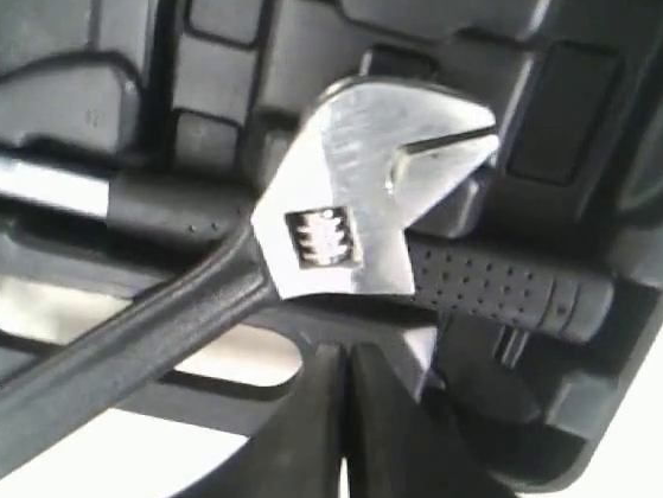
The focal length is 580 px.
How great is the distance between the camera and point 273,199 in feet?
0.443

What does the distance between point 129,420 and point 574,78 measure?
176mm

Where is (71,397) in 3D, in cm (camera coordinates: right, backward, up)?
(-6.5, -14.9, -3.7)

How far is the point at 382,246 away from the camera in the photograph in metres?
0.139

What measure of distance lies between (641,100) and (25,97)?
5.76 inches

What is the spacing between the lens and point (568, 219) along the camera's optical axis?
15.8 cm

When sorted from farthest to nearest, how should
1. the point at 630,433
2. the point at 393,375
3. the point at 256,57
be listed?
the point at 630,433, the point at 256,57, the point at 393,375

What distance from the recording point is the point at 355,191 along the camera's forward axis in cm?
13.3

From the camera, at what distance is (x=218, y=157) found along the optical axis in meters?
0.155

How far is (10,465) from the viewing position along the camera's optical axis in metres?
0.156

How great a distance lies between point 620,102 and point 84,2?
0.129 m

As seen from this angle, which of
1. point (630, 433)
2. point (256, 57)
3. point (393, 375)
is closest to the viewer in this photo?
point (393, 375)

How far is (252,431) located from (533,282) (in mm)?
88

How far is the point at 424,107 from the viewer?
0.409 feet

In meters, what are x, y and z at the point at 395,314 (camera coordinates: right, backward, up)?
(0.017, -0.159, -0.018)

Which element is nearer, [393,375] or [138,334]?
[393,375]

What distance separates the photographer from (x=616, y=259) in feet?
0.488

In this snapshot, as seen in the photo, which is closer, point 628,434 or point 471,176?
point 471,176

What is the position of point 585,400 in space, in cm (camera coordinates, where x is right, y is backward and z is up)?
(6.9, -16.2, -4.1)

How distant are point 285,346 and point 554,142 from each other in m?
0.098

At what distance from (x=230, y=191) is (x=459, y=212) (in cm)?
5.8

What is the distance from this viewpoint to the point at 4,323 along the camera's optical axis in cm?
18.9
